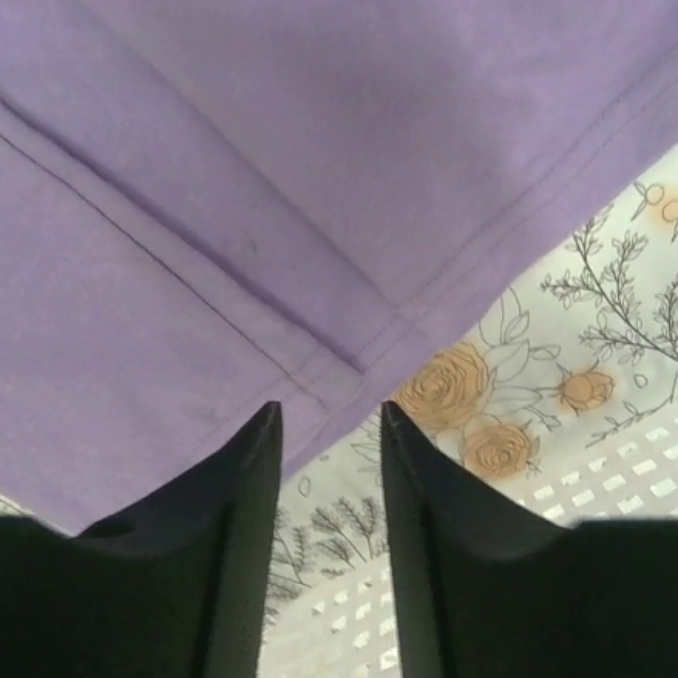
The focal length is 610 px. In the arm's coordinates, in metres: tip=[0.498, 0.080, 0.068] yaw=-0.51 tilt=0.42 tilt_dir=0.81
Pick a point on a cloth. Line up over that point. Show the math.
Cloth: pixel (116, 170)
Going straight down, the gripper lands at: (315, 327)
Gap right in the image: about -0.053 m
Gap up in the image: about 0.050 m
Image right, in the arm's axes = (cos(yaw), sin(yaw)) = (cos(-0.51), sin(-0.51)) = (0.873, -0.488)
Image up, in the arm's axes = (-sin(yaw), cos(yaw)) = (0.488, 0.873)
Move = gap right * image right + gap up * image up = -0.053 * (0.873, -0.488) + 0.050 * (0.488, 0.873) = (-0.022, 0.070) m
Target = tip + move = (0.498, 0.080) + (-0.022, 0.070) = (0.476, 0.150) m
Distance to move = sqrt((-0.022)^2 + 0.070^2) = 0.073 m
Lined up to begin with (within 0.02 m)? 0.073 >= 0.02, so no
